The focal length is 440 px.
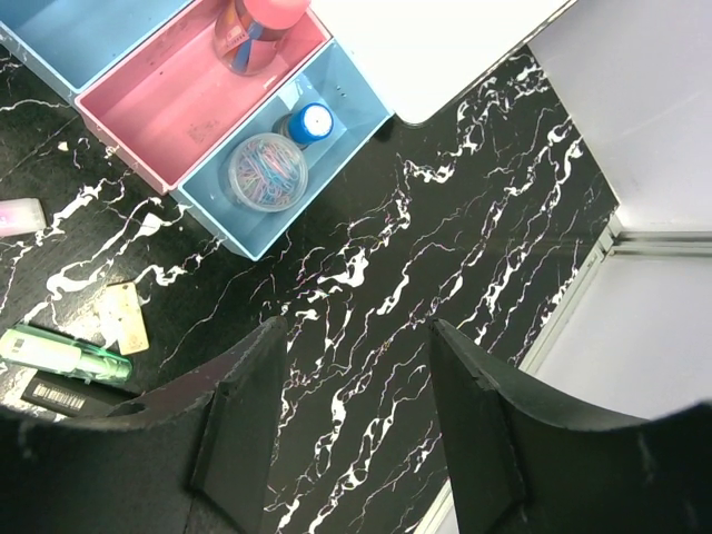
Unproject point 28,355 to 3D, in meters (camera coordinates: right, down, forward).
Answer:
(-0.234, 0.059, 0.304)

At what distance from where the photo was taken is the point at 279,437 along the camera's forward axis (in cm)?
41.0

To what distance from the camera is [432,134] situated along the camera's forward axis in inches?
18.38

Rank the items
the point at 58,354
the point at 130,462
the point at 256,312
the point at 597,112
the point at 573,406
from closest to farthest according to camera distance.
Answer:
the point at 130,462, the point at 573,406, the point at 58,354, the point at 256,312, the point at 597,112

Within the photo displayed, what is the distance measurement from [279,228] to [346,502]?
0.981 feet

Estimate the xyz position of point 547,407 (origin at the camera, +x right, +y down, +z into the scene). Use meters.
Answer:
(0.032, 0.023, 0.074)

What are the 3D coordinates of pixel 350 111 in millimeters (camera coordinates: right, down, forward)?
(-8, -143, 389)

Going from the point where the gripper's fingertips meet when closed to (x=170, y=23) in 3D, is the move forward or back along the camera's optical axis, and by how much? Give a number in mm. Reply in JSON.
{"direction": "forward", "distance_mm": 130}

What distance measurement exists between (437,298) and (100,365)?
326 mm

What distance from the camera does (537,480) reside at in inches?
2.31

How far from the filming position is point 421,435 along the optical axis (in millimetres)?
486

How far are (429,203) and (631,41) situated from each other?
26.7cm

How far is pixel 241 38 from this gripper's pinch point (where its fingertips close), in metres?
0.26

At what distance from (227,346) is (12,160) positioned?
0.683 ft

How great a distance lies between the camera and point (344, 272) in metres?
0.43

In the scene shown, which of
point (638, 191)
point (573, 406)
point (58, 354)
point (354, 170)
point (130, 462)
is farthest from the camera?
point (638, 191)

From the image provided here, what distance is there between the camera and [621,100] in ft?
1.66

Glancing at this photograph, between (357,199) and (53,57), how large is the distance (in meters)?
0.26

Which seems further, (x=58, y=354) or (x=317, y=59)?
(x=317, y=59)

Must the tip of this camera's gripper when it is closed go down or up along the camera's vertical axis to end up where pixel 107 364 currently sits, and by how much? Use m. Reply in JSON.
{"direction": "down", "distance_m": 0.051}

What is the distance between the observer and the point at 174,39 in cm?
31.1

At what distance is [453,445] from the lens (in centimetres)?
11.2

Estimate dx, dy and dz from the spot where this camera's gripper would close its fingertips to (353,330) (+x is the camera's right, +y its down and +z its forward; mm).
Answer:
(-5, 40, 289)

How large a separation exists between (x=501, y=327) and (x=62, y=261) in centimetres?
45.3

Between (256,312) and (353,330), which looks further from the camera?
(353,330)

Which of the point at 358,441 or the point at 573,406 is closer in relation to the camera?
the point at 573,406

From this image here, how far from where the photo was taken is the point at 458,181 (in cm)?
48.7
